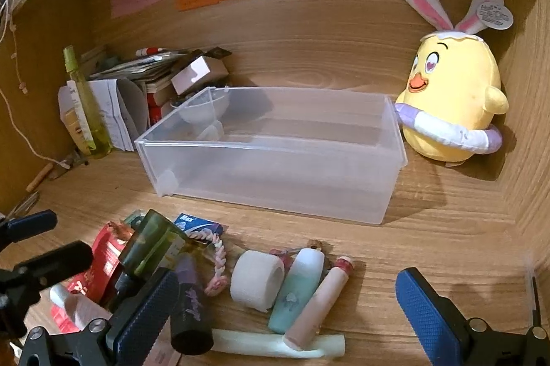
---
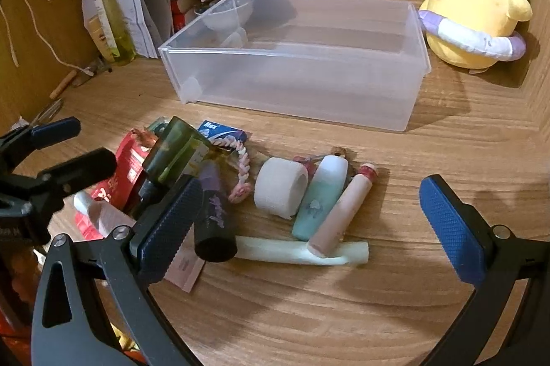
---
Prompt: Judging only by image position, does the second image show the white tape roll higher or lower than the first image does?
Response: higher

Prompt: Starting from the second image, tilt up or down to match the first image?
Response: up

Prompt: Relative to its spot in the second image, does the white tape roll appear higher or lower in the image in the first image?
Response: lower

